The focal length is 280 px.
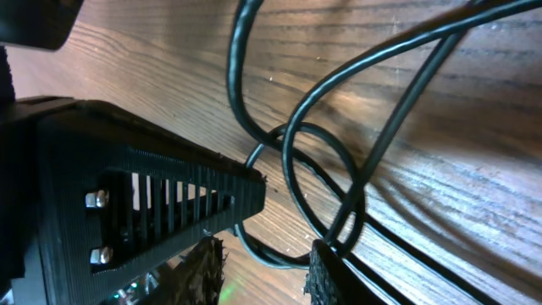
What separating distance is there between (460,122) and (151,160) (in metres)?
0.102

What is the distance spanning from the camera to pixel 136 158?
3.50 inches

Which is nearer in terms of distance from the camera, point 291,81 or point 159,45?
point 291,81

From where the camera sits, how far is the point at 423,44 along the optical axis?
85 millimetres

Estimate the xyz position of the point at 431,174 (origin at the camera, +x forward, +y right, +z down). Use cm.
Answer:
(10.0, 6.0, 0.8)

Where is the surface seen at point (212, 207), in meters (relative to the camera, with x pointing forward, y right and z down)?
(0.113, -0.023, 0.023)

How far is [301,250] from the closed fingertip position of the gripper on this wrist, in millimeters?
88

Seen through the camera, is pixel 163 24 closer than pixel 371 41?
No

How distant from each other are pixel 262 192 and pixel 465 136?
0.077m

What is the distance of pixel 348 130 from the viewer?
116 mm

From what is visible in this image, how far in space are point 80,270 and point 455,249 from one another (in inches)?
5.29

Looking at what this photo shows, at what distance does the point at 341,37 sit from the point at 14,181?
109mm

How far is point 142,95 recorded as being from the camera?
24.0 centimetres

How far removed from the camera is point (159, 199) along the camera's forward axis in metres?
0.102

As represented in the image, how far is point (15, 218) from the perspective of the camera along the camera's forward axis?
0.251 feet

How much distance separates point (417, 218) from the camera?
112mm

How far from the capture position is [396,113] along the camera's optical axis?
99 millimetres

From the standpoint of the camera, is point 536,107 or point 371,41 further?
point 371,41

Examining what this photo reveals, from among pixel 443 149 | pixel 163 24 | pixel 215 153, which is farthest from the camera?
pixel 163 24

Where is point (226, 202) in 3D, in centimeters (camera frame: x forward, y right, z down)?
(11.6, -1.8, 2.2)

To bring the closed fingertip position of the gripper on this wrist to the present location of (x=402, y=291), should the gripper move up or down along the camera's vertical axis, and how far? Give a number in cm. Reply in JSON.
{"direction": "down", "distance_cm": 3.3}

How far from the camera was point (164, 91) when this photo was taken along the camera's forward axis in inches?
8.29

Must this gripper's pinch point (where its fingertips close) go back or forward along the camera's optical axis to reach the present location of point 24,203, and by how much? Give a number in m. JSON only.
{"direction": "back", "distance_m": 0.019}

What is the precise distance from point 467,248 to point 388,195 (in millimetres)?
33

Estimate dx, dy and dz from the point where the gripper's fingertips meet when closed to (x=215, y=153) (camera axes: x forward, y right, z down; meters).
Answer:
(0.022, -0.022, -0.034)

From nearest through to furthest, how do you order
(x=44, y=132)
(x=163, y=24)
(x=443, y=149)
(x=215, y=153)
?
1. (x=44, y=132)
2. (x=443, y=149)
3. (x=215, y=153)
4. (x=163, y=24)
